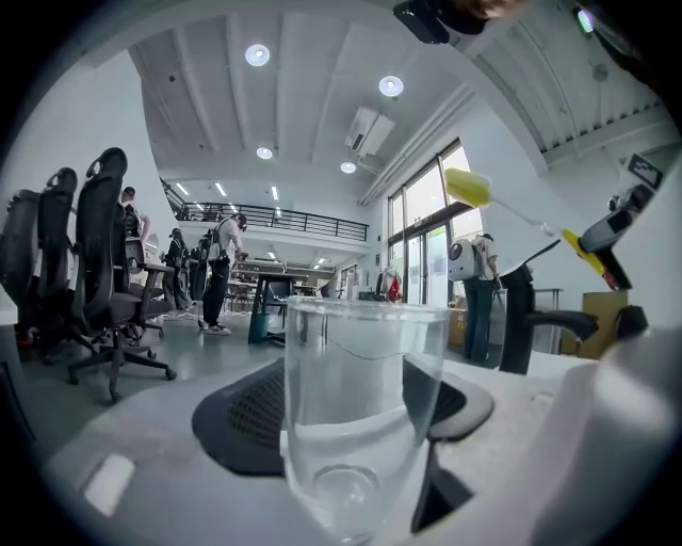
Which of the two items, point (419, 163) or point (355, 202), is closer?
point (419, 163)

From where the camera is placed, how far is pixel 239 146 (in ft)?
14.583

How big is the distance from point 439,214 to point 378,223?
2575 millimetres

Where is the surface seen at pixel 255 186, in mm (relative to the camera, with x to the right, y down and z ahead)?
(-3639, -3701, 5477)

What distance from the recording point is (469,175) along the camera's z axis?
0.203m

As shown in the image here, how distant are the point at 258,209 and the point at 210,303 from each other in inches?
200.60

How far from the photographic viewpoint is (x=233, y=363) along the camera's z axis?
3.297 ft

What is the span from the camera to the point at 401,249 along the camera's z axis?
4.807m

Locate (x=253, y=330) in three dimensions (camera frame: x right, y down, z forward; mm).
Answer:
(-950, 544, 1480)

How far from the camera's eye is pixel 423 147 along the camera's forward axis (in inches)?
127.31

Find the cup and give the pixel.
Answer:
(362,417)

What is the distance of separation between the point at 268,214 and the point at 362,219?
147.49 inches

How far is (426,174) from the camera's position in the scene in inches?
147.42

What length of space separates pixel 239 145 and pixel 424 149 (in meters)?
6.442

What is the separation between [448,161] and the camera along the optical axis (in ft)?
9.820

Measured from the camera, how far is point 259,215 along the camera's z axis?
5.366 meters

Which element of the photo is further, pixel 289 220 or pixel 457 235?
pixel 289 220

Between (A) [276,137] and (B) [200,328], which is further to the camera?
(A) [276,137]
